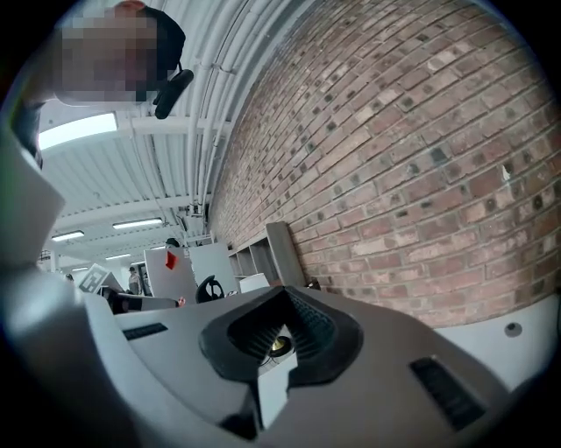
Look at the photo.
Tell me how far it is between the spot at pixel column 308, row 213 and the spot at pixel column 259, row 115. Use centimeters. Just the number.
80.9
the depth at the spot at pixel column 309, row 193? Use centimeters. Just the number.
57.8
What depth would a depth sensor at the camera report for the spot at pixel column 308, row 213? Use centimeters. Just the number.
60.1
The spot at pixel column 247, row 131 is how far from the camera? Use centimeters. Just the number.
97.1
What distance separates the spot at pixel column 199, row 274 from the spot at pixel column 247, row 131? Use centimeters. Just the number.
158.6
